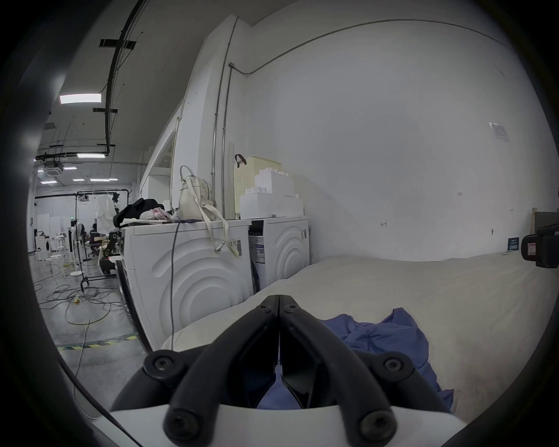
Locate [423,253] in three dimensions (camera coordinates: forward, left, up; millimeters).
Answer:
(897, -1048, -216)

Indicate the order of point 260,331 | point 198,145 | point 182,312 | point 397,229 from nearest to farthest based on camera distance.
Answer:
1. point 260,331
2. point 182,312
3. point 397,229
4. point 198,145

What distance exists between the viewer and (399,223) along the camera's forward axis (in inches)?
39.96

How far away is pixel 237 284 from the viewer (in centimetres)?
72.5

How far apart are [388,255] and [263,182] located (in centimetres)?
106.8

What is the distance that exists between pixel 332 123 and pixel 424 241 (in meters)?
1.23

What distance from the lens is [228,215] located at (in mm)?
1761

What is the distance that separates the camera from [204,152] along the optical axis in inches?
59.58

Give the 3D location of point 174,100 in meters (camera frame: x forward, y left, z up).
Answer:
(2.656, 2.499, 2.947)

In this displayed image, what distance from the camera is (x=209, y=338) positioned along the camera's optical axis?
37.5 centimetres

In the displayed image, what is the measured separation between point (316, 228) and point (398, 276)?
2.761 ft

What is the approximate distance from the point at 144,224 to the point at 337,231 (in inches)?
51.06

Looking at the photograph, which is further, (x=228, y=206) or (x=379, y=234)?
(x=228, y=206)

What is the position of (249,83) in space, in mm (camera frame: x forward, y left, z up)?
(1888, 456, 2136)

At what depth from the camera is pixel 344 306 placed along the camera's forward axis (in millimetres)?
509

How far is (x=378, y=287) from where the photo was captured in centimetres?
61.0

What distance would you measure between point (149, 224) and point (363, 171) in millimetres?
1374

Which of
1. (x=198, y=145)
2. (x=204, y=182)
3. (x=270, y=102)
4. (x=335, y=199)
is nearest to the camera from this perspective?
(x=204, y=182)

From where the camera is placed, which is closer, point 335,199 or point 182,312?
point 182,312

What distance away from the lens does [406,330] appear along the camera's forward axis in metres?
0.27

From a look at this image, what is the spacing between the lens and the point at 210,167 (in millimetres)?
1579

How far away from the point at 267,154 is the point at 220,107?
0.89 m

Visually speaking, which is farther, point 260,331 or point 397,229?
point 397,229
